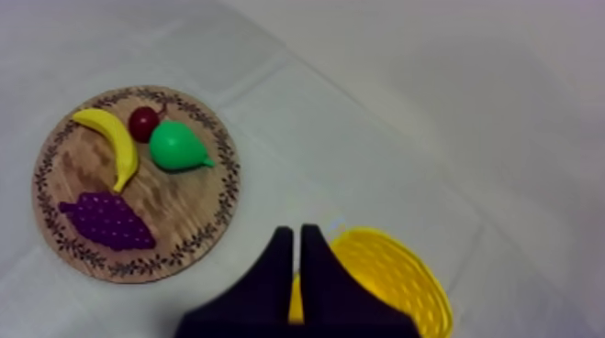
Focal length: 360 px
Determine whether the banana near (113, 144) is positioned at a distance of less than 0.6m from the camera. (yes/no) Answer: yes
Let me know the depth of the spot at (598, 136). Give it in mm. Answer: 390
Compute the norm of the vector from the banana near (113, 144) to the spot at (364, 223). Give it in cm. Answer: 37.7
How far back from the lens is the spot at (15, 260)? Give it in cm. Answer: 34.7
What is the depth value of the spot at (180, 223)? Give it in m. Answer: 0.436
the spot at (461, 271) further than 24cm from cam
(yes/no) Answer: yes
